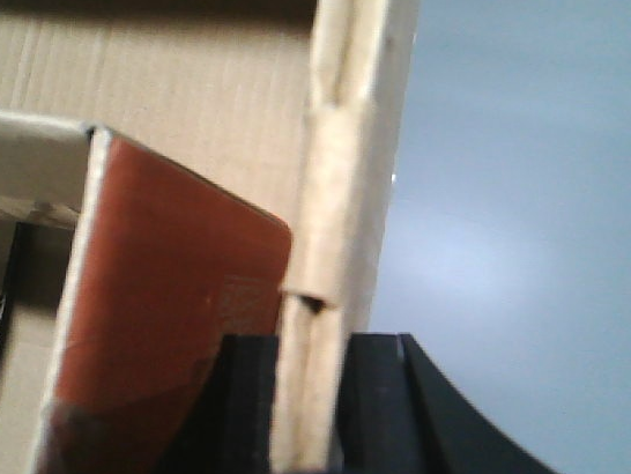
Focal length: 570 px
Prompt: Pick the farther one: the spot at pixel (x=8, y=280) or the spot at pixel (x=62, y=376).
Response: The spot at pixel (x=8, y=280)

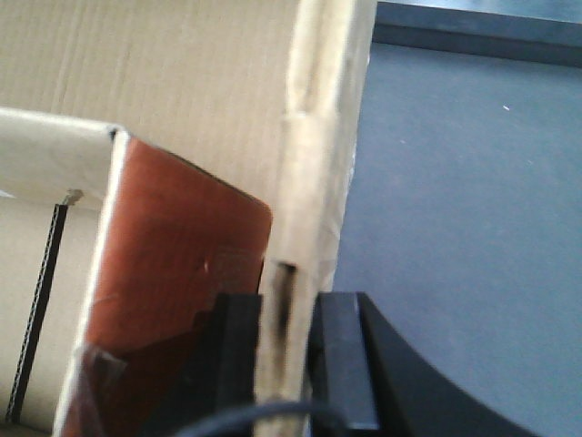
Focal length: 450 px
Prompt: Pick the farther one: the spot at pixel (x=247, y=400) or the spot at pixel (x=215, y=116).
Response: The spot at pixel (x=215, y=116)

